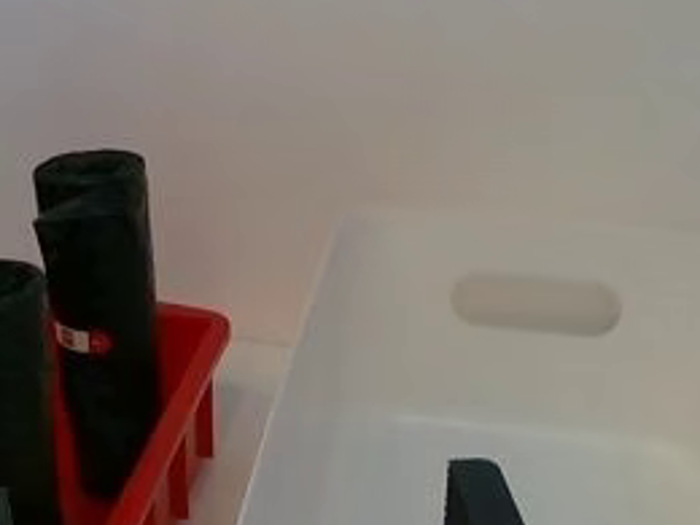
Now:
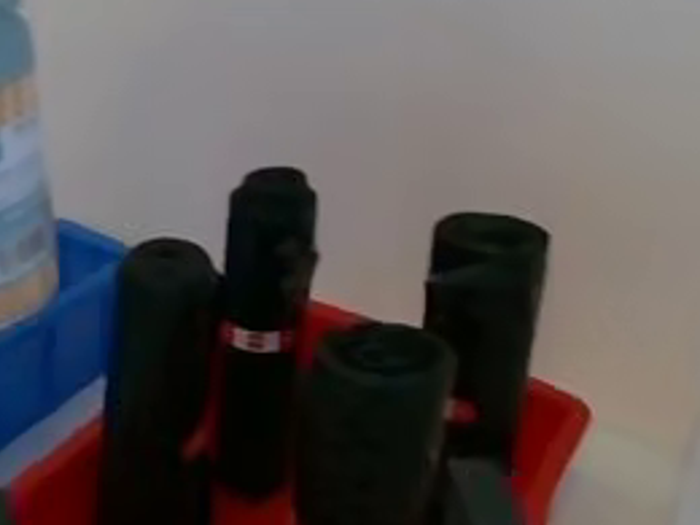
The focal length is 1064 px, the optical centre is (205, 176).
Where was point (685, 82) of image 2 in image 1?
[260, 8]
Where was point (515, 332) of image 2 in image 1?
[130, 256]
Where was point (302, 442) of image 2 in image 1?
out of view
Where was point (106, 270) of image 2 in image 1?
out of view
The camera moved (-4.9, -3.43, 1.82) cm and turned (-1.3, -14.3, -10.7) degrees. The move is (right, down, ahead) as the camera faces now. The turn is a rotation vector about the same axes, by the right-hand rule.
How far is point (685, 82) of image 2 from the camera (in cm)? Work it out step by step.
Same point in image 1: (260, 8)
Lens distortion: small
With the camera's turn undone = (260, 8) rotated by (1.3, 14.3, 10.7) degrees = (570, 14)
Disparity in x = 570 - 685 = -115 px
Pixels from centre = 570 - 205 = 365 px
Depth = (focal length * move right - pixels from centre * move ahead) / disparity = (1064 * (-4.9) - 365 * 1.82) / (-115) = (-5213.6 - 664.3) / (-115) = -5877.9 / (-115) = 51.1 cm
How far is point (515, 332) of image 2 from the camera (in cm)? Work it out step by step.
Same point in image 1: (130, 256)
Lens distortion: small
With the camera's turn undone = (130, 256) rotated by (1.3, 14.3, 10.7) degrees = (385, 242)
Disparity in x = 385 - 515 = -130 px
Pixels from centre = 385 - 205 = 180 px
Depth = (focal length * move right - pixels from centre * move ahead) / disparity = (1064 * (-4.9) - 180 * 1.82) / (-130) = (-5213.6 - 327.6) / (-130) = -5541.2 / (-130) = 42.6 cm
